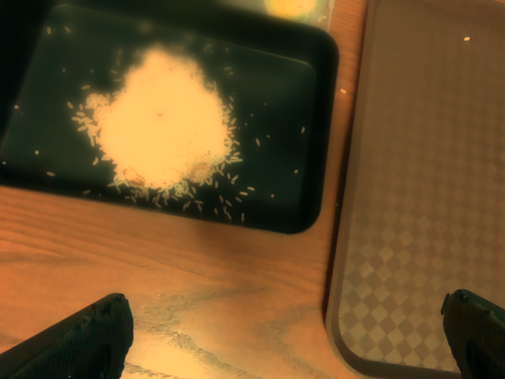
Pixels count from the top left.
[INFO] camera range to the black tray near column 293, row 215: 30 cm.
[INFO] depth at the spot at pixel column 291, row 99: 33 cm.
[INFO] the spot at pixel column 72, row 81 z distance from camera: 31 cm.
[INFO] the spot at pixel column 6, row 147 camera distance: 29 cm.
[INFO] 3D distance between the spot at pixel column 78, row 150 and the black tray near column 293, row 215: 19 cm.
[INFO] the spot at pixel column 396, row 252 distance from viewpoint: 30 cm.
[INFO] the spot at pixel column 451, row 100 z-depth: 34 cm.
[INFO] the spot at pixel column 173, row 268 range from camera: 29 cm.
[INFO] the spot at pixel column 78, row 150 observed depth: 30 cm.
